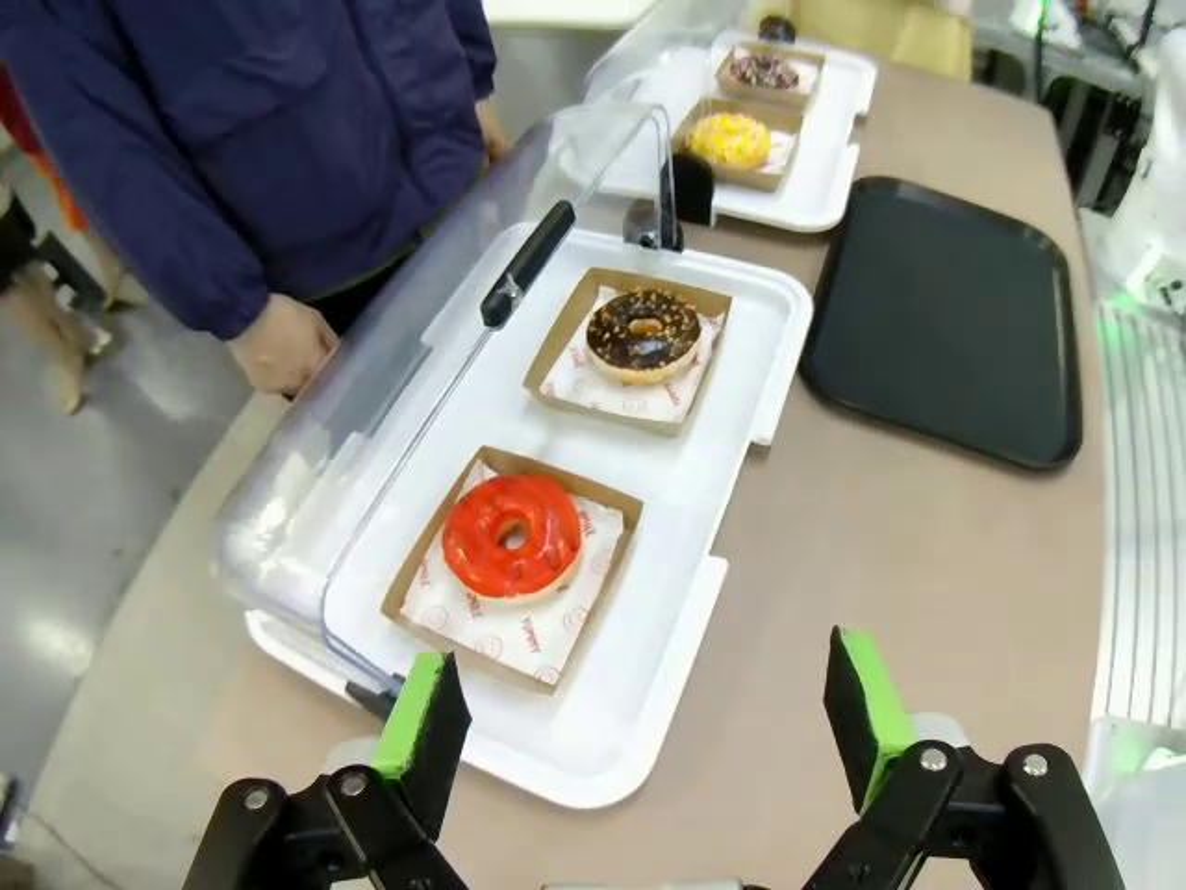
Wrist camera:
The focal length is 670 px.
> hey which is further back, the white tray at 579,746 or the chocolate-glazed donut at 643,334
chocolate-glazed donut
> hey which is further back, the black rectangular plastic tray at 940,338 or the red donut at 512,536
black rectangular plastic tray
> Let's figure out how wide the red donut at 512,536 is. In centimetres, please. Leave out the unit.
9.3
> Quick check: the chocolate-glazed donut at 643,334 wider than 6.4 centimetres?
Yep.
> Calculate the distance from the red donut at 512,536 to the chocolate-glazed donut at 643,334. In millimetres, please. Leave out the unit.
189
